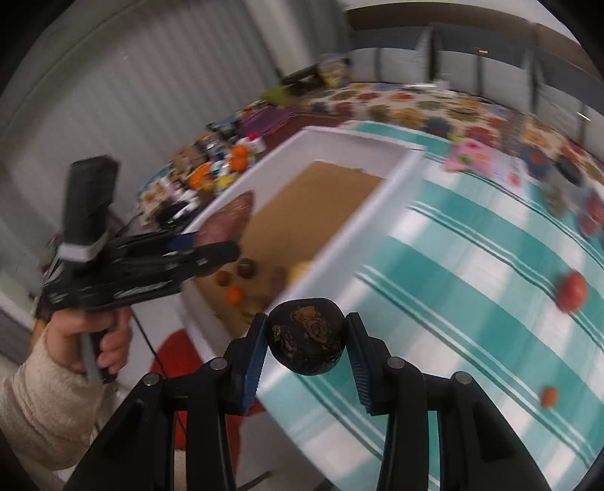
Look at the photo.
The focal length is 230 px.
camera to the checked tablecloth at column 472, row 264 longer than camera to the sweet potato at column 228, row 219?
Yep

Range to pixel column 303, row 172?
57.2 cm

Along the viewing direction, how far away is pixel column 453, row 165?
40.6 cm

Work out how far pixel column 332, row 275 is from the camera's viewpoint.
34.3 cm

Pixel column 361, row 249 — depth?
36.5 cm

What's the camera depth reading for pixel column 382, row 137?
39.7 cm

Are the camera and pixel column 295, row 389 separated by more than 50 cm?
Nope

